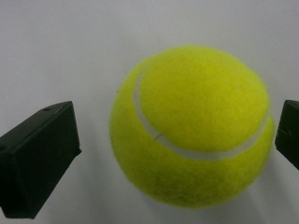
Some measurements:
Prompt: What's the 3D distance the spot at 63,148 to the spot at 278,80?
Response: 12.1 centimetres

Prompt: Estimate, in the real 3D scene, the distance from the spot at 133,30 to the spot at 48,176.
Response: 9.7 centimetres

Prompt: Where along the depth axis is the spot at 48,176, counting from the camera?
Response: 7.1 centimetres

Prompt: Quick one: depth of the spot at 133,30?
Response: 12.9 centimetres

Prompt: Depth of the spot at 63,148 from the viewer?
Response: 8.0 centimetres

